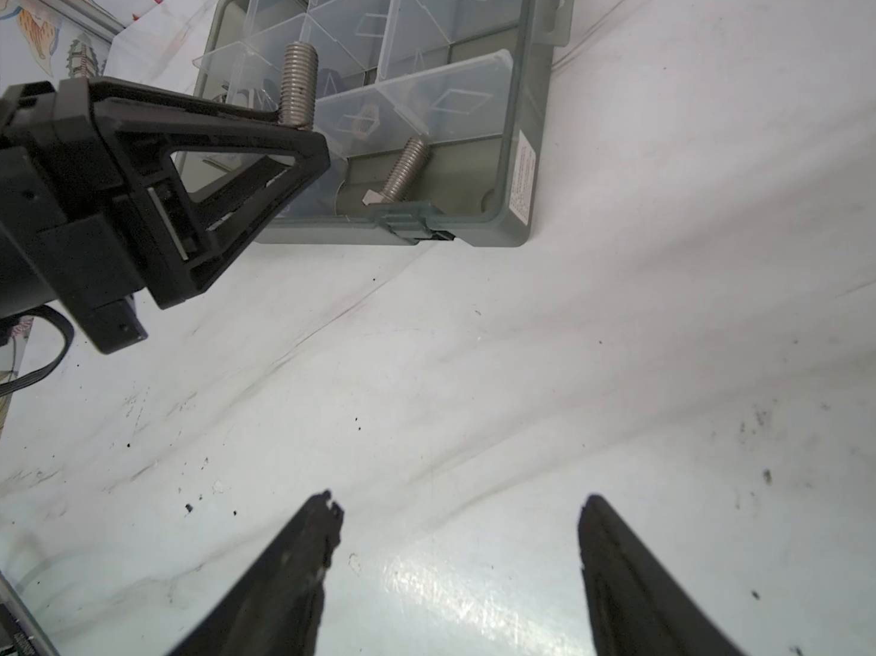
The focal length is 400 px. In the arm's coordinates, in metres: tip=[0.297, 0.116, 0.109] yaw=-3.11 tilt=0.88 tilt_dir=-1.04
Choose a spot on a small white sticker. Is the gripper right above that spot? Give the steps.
Small white sticker: pixel (527, 157)
Going straight down, the gripper lands at: (560, 465)
Gap right in the image ≈ 0.003 m
Gap up in the image ≈ 0.129 m
Image right, in the arm's axes = (cos(yaw), sin(yaw)) = (cos(-3.11), sin(-3.11)) = (-1.000, -0.032)
Image up, in the arm's axes = (-sin(yaw), cos(yaw)) = (0.032, -1.000)
Move = gap right × image right + gap up × image up = 0.003 × (-1.000, -0.032) + 0.129 × (0.032, -1.000) = (0.001, -0.129) m
Target = tip + move = (0.297, 0.116) + (0.001, -0.129) = (0.298, -0.013) m
Length of the move = √(0.001² + (-0.129)²) = 0.129 m
Lined up (within 0.02 m)? 0.129 ≥ 0.02, so no
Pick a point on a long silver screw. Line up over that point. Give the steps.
Long silver screw: pixel (300, 60)
Going straight down, the gripper lands at: (560, 465)
Gap right in the image ≈ -0.081 m
Gap up in the image ≈ 0.169 m
Image right, in the arm's axes = (cos(yaw), sin(yaw)) = (cos(-3.11), sin(-3.11)) = (-1.000, -0.032)
Image up, in the arm's axes = (-sin(yaw), cos(yaw)) = (0.032, -1.000)
Move = gap right × image right + gap up × image up = -0.081 × (-1.000, -0.032) + 0.169 × (0.032, -1.000) = (0.086, -0.166) m
Target = tip + move = (0.297, 0.116) + (0.086, -0.166) = (0.383, -0.050) m
Length of the move = √(0.086² + (-0.166)²) = 0.187 m
Already lined up (within 0.02 m)? 0.187 ≥ 0.02, so no
